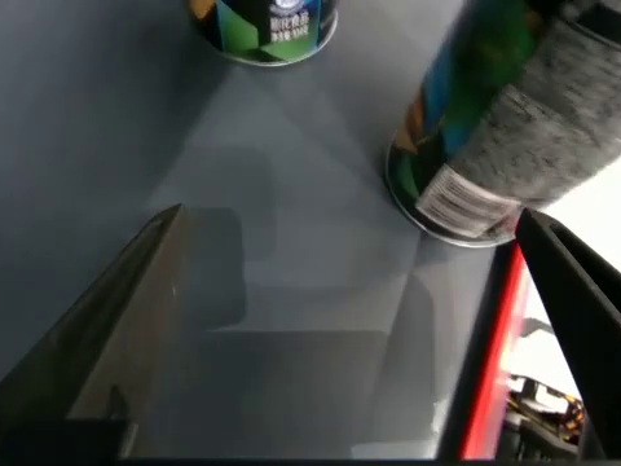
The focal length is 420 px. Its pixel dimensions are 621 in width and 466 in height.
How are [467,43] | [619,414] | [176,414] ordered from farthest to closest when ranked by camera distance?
[176,414]
[467,43]
[619,414]

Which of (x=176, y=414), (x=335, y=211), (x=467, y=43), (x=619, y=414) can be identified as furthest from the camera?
(x=335, y=211)

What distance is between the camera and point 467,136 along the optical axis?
0.380ft

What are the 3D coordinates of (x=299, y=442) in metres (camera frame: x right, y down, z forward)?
(-0.003, 0.065, 0.129)

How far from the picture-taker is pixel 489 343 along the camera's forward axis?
0.151 meters

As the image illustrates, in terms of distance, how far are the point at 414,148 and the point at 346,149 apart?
31 millimetres

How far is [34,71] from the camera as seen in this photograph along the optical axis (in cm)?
17.4

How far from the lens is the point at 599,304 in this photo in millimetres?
89

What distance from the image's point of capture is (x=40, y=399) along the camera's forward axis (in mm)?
67

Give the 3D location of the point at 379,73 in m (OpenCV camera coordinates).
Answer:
(0.029, -0.068, 0.180)

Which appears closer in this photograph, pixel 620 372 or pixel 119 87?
pixel 620 372

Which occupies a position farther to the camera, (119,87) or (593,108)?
(119,87)

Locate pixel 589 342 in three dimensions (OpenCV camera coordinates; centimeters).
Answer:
(6.2, 2.4, 9.1)

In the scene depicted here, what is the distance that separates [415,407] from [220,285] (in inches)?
3.02

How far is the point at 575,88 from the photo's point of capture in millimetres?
85

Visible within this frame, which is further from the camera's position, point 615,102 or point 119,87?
point 119,87

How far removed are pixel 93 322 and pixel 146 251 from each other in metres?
0.024

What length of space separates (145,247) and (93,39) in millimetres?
128

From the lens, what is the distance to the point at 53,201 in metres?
0.155

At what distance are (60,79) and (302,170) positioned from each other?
10.5cm

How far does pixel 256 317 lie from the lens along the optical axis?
0.468 ft

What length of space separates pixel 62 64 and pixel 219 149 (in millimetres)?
77

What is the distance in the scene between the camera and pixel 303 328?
142 mm
